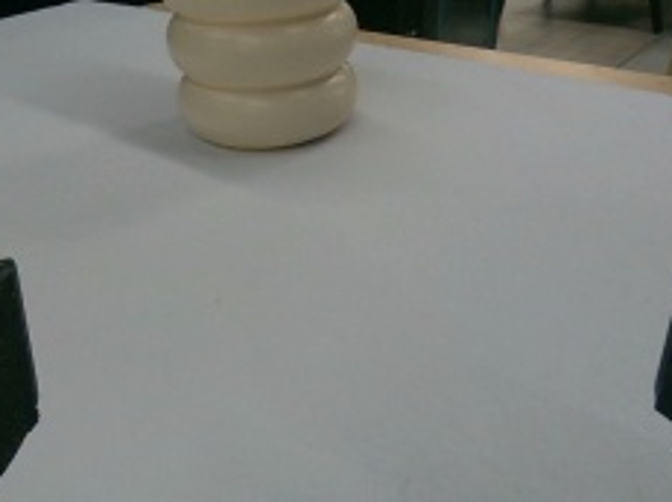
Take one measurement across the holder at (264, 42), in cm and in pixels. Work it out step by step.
Actual size ~ 9.6 cm
Opposite edges: (168, 45), (352, 45)
Size in pixels = 352 - 168 = 184 px
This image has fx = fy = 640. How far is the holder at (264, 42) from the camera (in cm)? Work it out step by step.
Depth = focal length * actual size / size in pixels = 640 * 9.6 / 184 = 33.4 cm
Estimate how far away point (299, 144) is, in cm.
34.6
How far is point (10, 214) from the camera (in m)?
0.302
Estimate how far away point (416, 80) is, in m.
0.430
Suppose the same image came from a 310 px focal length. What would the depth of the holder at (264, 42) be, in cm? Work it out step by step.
Depth = focal length * actual size / size in pixels = 310 * 9.6 / 184 = 16.2 cm
